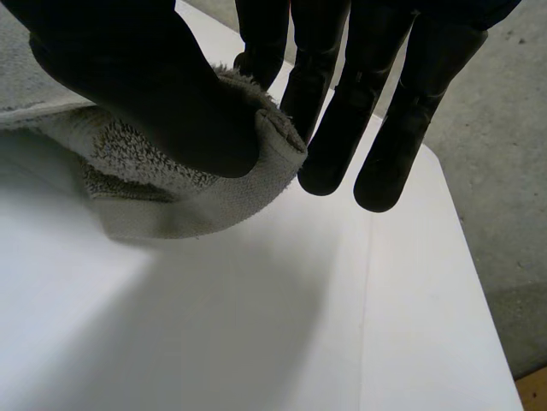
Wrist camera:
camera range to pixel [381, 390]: 183 mm.
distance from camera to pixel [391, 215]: 347 mm.
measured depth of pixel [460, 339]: 255 mm.
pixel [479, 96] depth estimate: 582 mm.
